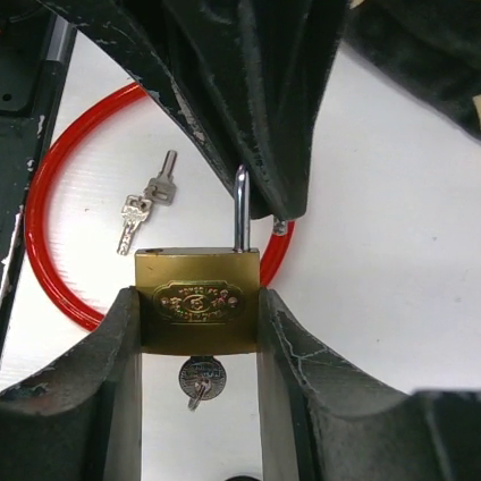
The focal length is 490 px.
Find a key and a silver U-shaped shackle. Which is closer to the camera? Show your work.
Key: at (137, 207), depth ~ 32.3 cm
Silver U-shaped shackle: at (242, 182), depth ~ 14.4 cm
Depths: 14.4 < 32.3
Closer to the camera: silver U-shaped shackle
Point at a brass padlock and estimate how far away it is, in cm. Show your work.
Pixel: (197, 281)
Opposite edges: (135, 269), (259, 258)
Size in pixels = sqrt((259 - 135)**2 + (269 - 258)**2) = 124 px
Actual size ~ 3.6 cm
Depth = focal length * actual size / size in pixels = 490 * 3.6 / 124 = 14.2 cm
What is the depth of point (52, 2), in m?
0.108
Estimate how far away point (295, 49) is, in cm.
12.1
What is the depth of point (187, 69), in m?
0.121
